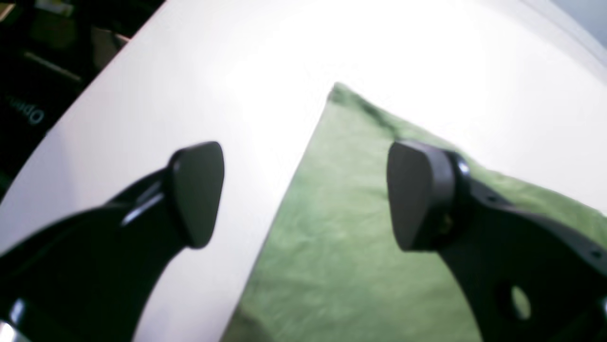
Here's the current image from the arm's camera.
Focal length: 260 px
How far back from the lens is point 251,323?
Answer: 237 millimetres.
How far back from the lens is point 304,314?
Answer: 246 millimetres.
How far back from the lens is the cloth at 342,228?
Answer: 276 millimetres.
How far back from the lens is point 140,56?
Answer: 307 millimetres.
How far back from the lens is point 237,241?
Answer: 258 millimetres.
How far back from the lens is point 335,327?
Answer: 246 millimetres.
